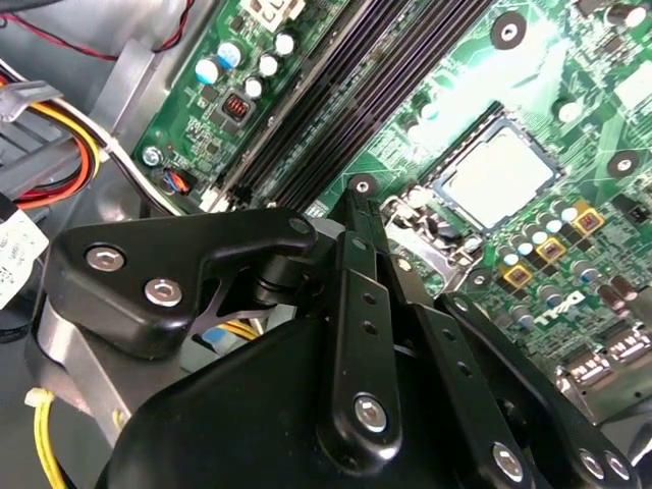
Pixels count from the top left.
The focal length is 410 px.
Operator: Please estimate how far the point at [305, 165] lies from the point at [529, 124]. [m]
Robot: approximately 0.09 meters
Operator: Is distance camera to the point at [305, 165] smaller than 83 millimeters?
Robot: no
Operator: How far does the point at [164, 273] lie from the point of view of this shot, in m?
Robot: approximately 0.07 meters
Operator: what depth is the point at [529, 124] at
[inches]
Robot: approximately 6 inches
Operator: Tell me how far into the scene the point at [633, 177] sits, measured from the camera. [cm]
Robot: approximately 17 centimeters
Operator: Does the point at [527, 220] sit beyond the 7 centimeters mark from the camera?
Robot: yes
